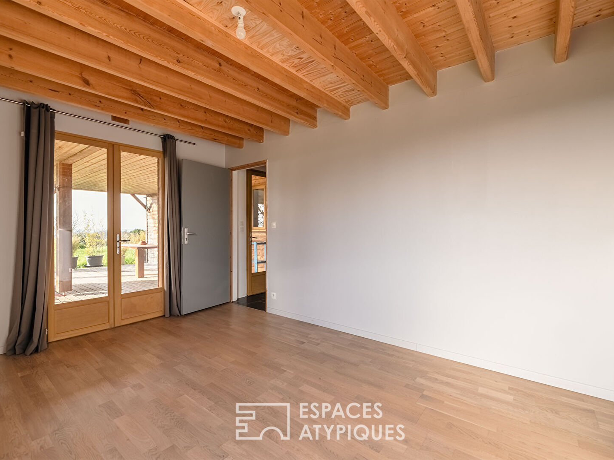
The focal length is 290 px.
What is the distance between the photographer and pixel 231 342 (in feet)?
10.8

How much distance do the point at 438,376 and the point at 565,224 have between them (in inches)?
64.0

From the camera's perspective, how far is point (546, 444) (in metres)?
1.66

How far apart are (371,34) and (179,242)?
12.0 ft

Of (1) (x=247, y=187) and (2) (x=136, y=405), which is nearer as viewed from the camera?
(2) (x=136, y=405)

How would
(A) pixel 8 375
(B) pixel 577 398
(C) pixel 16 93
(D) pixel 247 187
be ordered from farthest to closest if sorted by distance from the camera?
(D) pixel 247 187
(C) pixel 16 93
(A) pixel 8 375
(B) pixel 577 398

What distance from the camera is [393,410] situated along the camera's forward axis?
79.6 inches

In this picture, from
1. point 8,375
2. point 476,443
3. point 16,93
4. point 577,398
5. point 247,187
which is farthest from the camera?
point 247,187

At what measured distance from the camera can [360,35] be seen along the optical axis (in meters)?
2.36

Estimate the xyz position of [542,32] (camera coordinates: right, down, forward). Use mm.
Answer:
(1893, -1592, 2214)

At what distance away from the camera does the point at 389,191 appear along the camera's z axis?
315cm

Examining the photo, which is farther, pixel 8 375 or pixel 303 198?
pixel 303 198

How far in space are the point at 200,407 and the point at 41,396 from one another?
1.29m

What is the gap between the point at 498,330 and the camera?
247cm

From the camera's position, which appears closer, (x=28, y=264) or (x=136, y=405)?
(x=136, y=405)

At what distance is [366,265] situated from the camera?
3356 mm

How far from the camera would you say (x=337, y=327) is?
3649mm

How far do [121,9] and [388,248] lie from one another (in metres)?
3.08

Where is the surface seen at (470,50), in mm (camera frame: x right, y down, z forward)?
(1466, -1603, 2488)

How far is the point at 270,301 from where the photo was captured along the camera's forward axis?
4.48 m

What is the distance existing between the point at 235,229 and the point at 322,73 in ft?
10.3

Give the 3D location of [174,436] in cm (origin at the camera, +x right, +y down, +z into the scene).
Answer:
(-83, 130, 184)

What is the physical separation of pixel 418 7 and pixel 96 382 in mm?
3887
